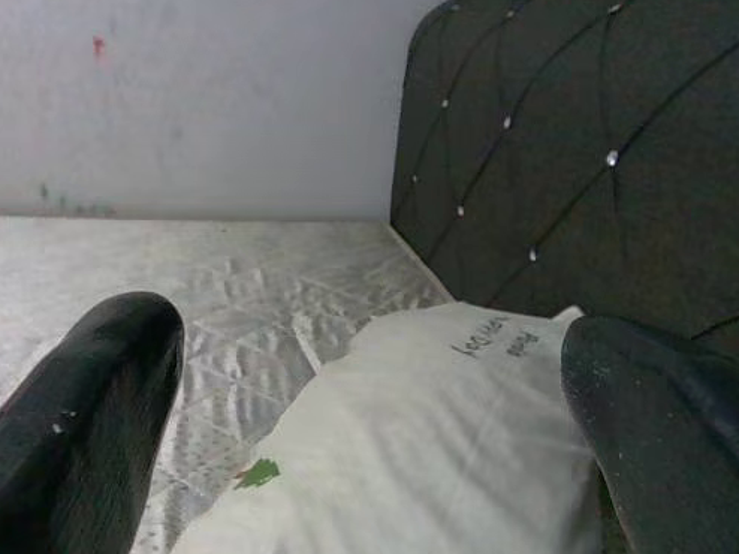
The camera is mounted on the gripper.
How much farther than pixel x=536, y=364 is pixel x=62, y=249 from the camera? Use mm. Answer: That's about 571 millimeters.
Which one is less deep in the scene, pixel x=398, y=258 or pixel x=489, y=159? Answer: The nearer one is pixel x=489, y=159.
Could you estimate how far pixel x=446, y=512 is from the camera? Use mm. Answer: Pixel x=446, y=512 sits about 461 millimeters away.
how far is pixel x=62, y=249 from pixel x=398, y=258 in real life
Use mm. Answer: Around 720 millimeters.
